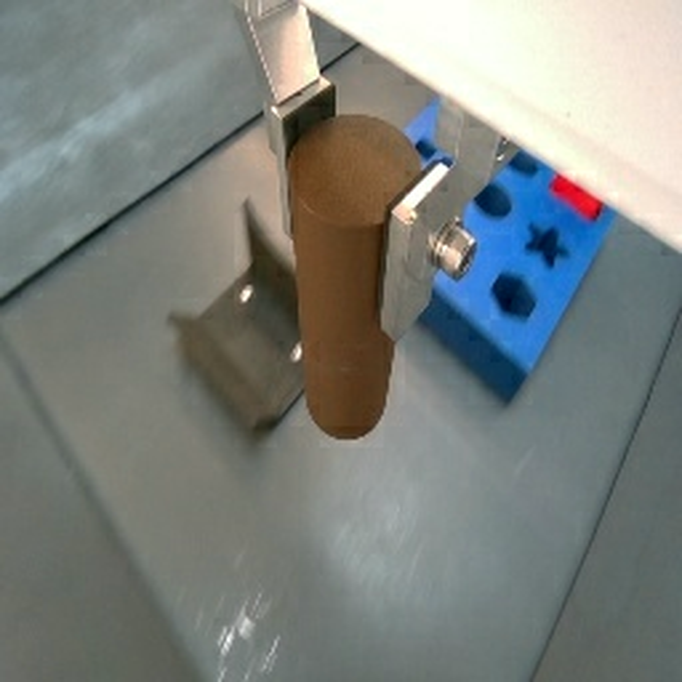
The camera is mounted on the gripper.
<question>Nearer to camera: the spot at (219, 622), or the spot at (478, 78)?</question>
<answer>The spot at (478, 78).</answer>
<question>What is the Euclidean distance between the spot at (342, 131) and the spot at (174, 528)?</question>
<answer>29.8 cm.</answer>
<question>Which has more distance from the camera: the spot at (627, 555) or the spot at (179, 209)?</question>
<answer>The spot at (179, 209).</answer>
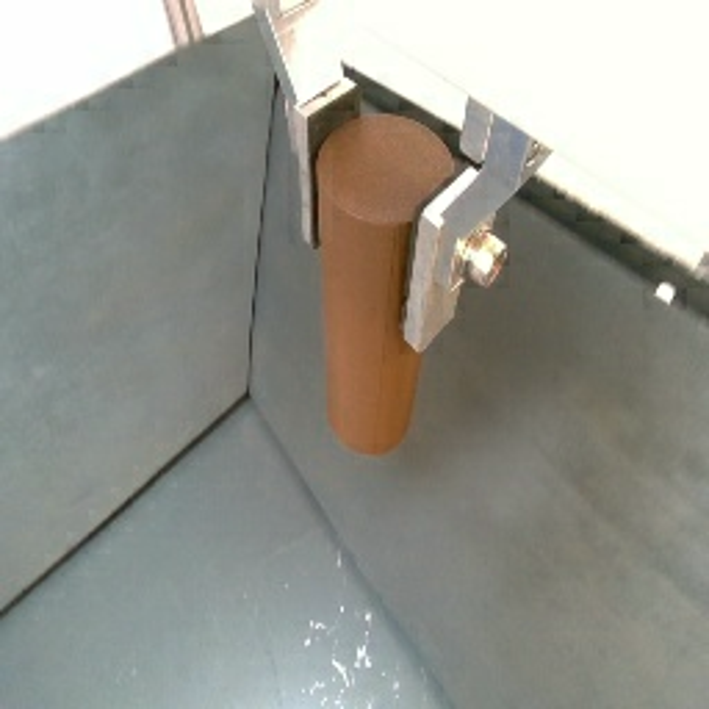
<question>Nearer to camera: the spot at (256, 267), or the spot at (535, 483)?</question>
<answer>The spot at (535, 483).</answer>
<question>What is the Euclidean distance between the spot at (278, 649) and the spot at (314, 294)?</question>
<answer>18.4 cm.</answer>
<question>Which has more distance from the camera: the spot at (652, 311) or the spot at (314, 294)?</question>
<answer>The spot at (314, 294).</answer>
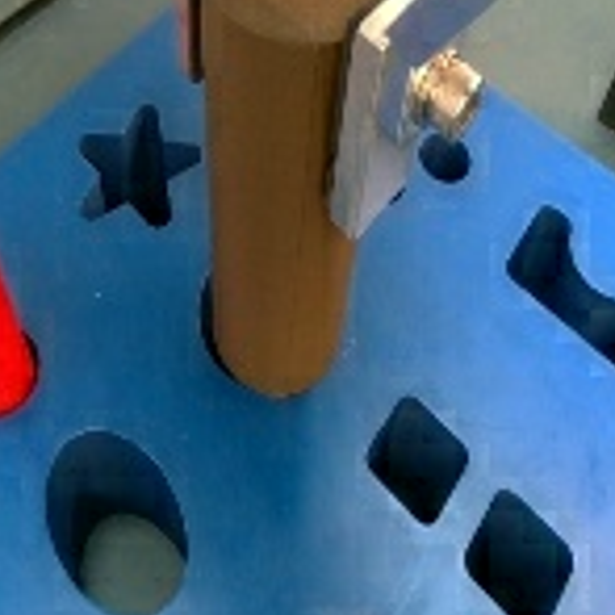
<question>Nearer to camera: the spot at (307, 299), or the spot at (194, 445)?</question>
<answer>The spot at (307, 299).</answer>
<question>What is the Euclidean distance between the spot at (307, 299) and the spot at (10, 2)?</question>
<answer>25.4 cm.</answer>
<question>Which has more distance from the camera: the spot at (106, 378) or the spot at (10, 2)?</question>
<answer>The spot at (10, 2).</answer>
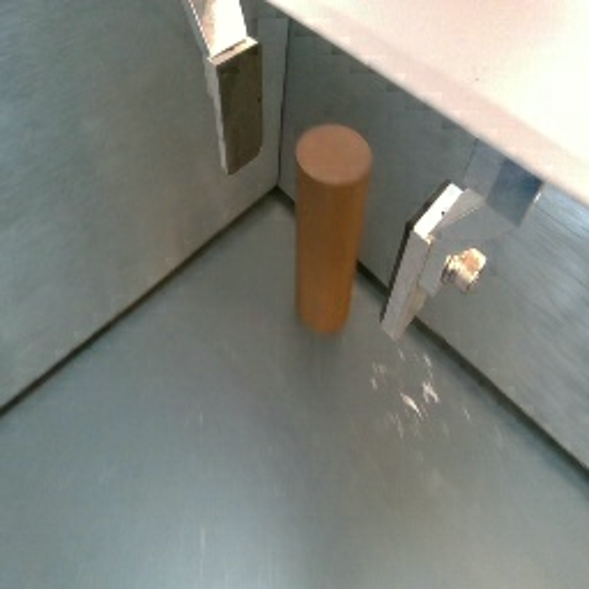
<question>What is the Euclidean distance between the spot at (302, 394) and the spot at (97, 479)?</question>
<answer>12.9 cm.</answer>
